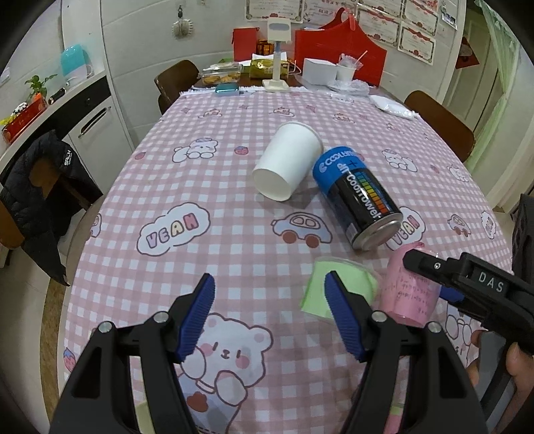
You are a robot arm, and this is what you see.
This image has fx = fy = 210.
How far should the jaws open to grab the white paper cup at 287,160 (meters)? approximately 0.058 m
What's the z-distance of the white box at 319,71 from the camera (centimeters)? approximately 54.2 cm
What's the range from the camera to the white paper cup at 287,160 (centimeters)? approximately 22.2 cm
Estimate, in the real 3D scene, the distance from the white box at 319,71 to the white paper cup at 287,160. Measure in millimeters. approximately 570 mm
